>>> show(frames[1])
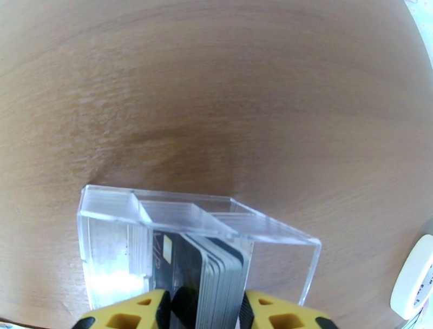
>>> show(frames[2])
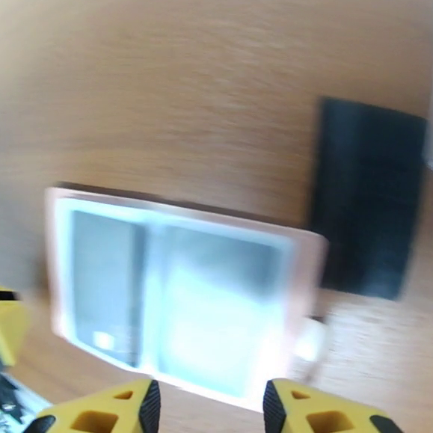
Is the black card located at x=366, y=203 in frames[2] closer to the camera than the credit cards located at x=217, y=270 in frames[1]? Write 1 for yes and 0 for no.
0
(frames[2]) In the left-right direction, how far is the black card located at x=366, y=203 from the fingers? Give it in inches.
2.4 inches right.
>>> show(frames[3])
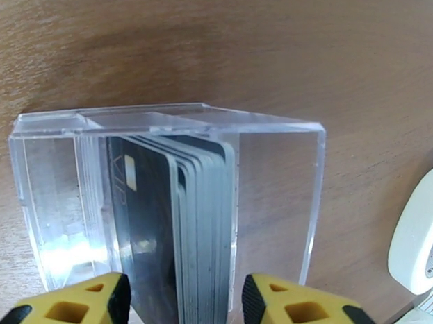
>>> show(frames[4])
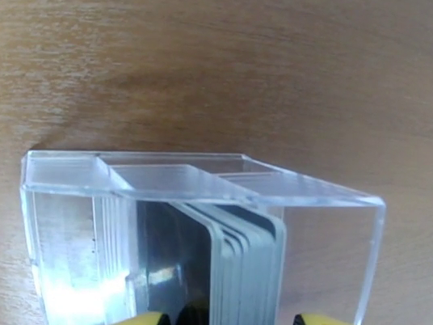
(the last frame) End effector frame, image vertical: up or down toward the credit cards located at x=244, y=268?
Up.
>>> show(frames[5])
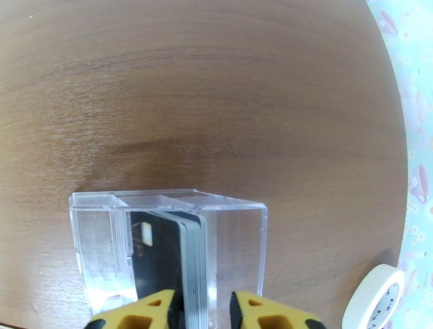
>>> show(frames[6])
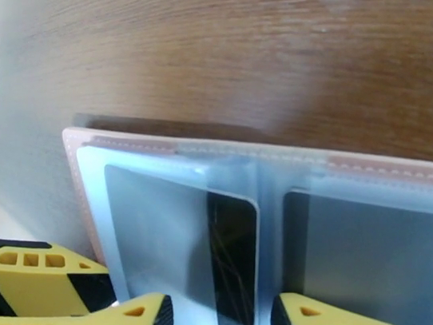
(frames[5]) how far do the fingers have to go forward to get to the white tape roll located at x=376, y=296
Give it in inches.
1.7 inches.
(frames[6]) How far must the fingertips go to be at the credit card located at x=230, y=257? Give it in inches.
0.8 inches.
